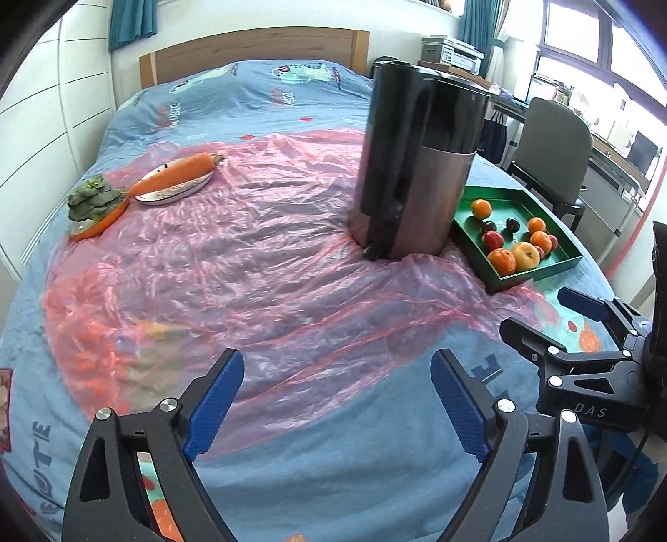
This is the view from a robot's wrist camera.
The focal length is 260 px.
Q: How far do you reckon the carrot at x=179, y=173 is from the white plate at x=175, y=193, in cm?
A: about 5.4 cm
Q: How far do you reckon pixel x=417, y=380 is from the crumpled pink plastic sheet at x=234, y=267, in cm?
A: about 23.7 cm
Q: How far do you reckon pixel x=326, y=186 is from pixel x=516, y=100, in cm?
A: about 162.9 cm
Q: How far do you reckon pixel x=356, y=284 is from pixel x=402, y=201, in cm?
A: about 10.3 cm
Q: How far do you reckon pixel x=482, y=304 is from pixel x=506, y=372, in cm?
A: about 8.5 cm
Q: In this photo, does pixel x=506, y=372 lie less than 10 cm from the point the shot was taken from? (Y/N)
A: N
